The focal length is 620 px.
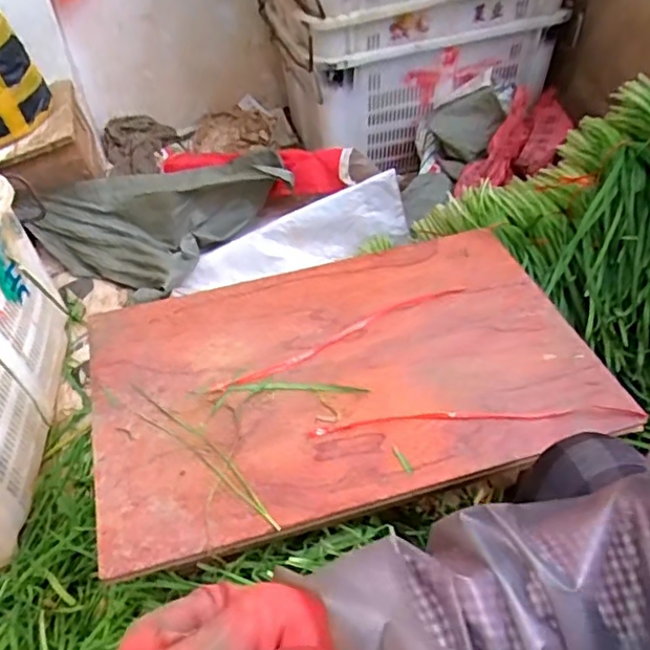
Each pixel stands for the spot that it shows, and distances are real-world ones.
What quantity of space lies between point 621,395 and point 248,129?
145.8cm

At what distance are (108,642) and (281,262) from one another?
0.926 meters

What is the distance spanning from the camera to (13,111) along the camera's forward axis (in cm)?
141.7

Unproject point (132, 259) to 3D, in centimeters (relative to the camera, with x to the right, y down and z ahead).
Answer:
(-44.2, -15.0, 141.0)

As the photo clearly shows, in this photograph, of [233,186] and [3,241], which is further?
[233,186]

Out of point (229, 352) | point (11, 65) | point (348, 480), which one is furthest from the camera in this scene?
point (11, 65)

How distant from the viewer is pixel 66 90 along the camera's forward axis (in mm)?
1596

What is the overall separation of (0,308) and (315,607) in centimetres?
99.0

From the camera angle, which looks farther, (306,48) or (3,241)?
(306,48)

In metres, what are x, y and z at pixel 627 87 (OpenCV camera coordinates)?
(0.514, -0.404, 1.072)

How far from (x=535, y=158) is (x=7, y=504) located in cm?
129.0

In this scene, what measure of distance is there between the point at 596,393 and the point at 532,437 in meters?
0.101

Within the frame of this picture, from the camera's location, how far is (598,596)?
313mm

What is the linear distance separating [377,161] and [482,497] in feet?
3.396

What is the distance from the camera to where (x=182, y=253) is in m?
1.408

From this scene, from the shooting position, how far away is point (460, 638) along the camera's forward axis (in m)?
0.294

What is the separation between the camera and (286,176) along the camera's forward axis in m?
1.412

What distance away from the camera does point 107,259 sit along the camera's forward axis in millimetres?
1438

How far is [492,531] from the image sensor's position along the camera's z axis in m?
0.330

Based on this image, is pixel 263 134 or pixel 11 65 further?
pixel 263 134

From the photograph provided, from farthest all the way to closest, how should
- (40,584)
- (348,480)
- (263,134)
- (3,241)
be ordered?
(263,134) → (3,241) → (40,584) → (348,480)

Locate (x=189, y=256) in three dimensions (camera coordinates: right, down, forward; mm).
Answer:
(-310, -157, 1405)

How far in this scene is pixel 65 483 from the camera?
106.4cm
